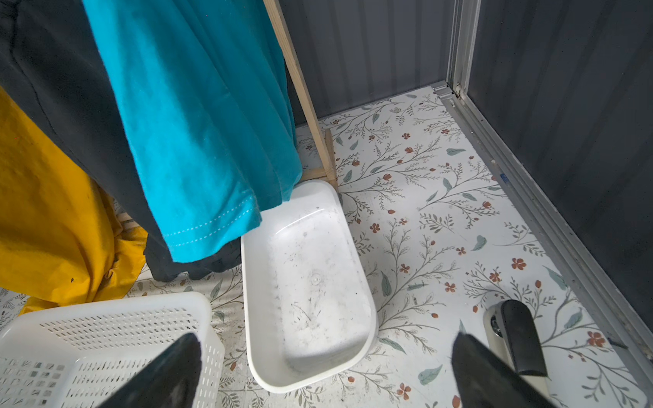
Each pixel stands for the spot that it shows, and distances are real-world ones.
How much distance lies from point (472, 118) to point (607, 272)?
0.346 meters

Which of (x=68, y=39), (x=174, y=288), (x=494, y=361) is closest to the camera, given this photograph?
(x=494, y=361)

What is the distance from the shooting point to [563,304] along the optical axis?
306 millimetres

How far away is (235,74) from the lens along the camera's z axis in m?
0.253

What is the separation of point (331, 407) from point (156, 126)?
33.0cm

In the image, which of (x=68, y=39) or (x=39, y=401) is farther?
(x=39, y=401)

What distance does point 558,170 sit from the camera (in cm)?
39.3

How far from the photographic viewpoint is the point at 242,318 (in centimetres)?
40.7

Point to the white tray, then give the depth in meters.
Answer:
(252, 302), 0.356 meters

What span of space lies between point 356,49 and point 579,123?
0.420 m

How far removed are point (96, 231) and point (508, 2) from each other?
0.821m

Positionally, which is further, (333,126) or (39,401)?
(333,126)

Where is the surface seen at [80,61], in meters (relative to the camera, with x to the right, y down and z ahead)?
(-0.199, -0.107, 0.210)

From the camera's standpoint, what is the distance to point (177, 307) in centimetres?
34.3

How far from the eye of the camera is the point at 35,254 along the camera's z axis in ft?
1.402

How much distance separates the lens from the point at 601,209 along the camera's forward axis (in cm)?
33.2

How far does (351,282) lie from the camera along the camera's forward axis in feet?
1.239

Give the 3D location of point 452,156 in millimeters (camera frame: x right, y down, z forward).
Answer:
(234, -82, 477)
